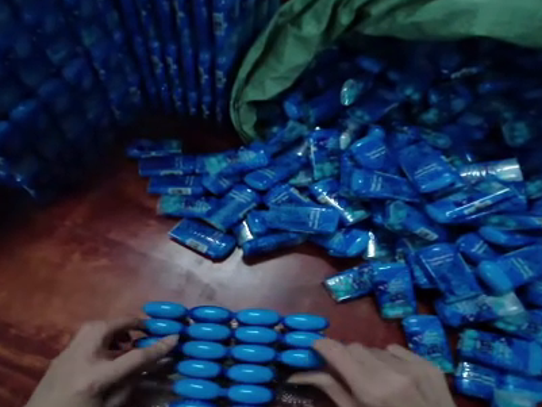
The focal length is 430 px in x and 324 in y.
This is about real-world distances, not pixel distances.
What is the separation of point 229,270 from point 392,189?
0.198m

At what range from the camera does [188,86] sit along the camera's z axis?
0.502m

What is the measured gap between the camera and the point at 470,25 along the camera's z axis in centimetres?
38.0

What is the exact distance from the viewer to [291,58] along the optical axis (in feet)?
1.441

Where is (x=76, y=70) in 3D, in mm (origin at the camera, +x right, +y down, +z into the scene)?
(-193, -172, 425)

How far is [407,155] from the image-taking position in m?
0.456

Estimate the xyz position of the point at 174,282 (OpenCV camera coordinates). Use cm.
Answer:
(-10.3, 11.1, 43.6)

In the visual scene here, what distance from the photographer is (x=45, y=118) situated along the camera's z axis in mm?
408

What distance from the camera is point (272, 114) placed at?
50.5cm

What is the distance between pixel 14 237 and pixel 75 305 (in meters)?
0.131

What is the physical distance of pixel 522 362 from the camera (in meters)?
0.377

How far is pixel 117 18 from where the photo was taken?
443 mm

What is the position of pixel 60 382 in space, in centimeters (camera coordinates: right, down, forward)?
(-15.2, 17.2, 27.9)

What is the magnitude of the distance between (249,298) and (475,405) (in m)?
0.248

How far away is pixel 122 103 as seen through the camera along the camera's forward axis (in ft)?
1.717

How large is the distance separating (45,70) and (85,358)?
0.338 m

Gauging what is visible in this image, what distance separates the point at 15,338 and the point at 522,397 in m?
0.470
